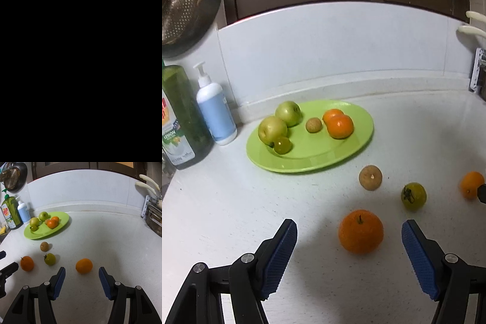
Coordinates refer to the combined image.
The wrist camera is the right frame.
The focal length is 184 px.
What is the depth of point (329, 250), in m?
0.169
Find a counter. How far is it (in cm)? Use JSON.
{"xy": [411, 139], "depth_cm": 29.1}
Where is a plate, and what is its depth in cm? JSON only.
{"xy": [360, 142], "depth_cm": 25.8}
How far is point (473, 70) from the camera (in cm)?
43.4
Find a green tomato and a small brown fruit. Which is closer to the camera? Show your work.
Green tomato: pixel (413, 196), depth: about 18.1 cm
Small brown fruit: pixel (371, 177), depth: about 20.5 cm
Depths: 18.1 < 20.5
Closer to the camera: green tomato
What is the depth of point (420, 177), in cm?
22.9
